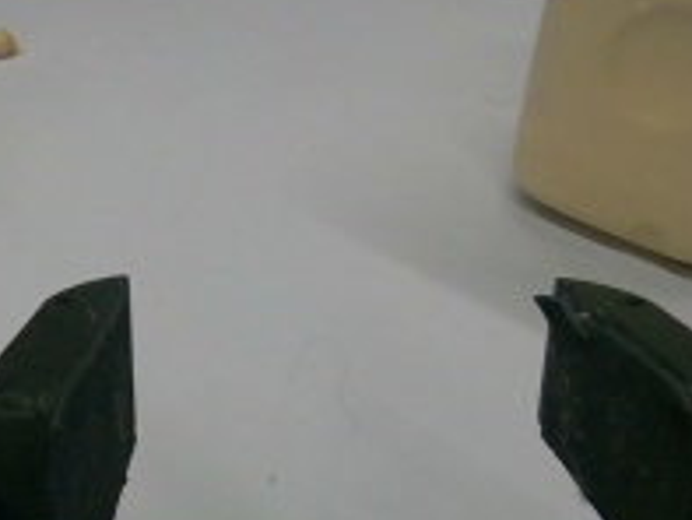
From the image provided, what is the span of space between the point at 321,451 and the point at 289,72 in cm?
20.7

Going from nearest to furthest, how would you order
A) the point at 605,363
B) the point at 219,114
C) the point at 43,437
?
the point at 43,437 → the point at 605,363 → the point at 219,114

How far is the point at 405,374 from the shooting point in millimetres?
205

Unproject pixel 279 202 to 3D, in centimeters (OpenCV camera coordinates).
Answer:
(-2.4, -2.0, 26.4)

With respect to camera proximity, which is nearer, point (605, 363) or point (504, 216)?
point (605, 363)

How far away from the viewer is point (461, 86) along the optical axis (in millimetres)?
339

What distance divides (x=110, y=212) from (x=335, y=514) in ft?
0.443

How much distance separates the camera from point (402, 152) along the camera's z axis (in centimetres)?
29.3

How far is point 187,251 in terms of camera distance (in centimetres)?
23.9

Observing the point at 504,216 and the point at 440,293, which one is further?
the point at 504,216

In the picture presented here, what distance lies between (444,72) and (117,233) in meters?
0.176

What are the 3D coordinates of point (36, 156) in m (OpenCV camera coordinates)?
(-0.116, -0.039, 0.277)

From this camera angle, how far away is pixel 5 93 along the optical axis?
1.030 feet

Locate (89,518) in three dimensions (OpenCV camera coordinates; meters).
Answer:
(-0.027, 0.027, 0.077)

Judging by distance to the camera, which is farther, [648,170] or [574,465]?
[648,170]

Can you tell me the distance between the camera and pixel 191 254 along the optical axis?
23.8 cm

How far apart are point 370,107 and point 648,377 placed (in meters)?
0.251

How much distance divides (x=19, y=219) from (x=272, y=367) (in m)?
0.108

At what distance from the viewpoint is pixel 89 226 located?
247mm

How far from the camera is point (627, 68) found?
0.718ft

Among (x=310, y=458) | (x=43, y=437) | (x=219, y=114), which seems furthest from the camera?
(x=219, y=114)

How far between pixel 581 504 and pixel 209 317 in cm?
10.8

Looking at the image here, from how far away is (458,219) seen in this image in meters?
0.262
